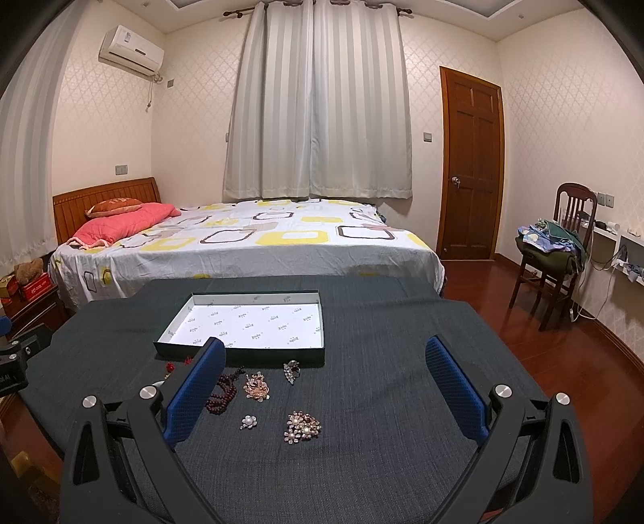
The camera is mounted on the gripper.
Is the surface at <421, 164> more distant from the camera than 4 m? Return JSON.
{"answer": false}
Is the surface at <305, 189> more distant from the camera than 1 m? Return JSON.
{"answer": true}
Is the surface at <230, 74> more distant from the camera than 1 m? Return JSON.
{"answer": true}
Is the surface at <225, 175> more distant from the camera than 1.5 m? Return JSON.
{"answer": true}
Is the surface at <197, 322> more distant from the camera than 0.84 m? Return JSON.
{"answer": false}
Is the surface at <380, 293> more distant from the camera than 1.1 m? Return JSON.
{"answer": false}
